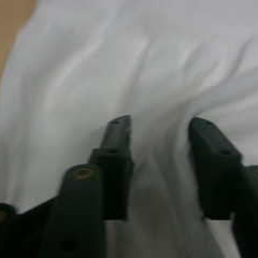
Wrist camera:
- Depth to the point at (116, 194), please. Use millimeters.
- Approximately 80 mm
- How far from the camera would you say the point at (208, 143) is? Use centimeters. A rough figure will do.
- Approximately 8 cm
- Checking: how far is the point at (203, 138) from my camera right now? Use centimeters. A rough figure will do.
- Approximately 9 cm
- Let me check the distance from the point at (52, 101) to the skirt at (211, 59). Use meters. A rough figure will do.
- Approximately 0.10 m
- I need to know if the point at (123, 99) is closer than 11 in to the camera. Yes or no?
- Yes
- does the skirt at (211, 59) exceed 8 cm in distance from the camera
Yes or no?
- Yes
